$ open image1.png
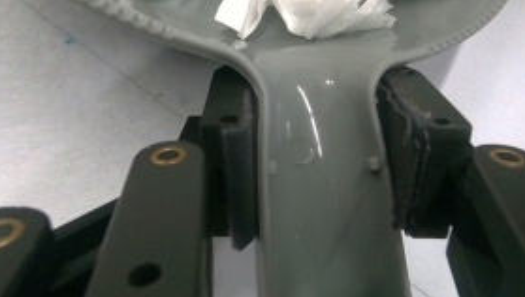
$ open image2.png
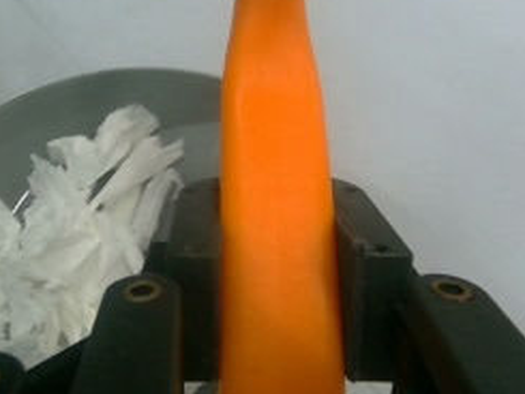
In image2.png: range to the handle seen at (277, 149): 3.7 in
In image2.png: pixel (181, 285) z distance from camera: 3.0 in
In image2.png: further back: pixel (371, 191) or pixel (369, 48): Pixel (369, 48)
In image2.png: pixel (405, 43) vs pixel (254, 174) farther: Pixel (405, 43)
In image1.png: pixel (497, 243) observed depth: 2.5 in
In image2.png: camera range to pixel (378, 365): 3.2 in
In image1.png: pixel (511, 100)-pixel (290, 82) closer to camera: Pixel (290, 82)
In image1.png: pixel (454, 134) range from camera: 3.1 in
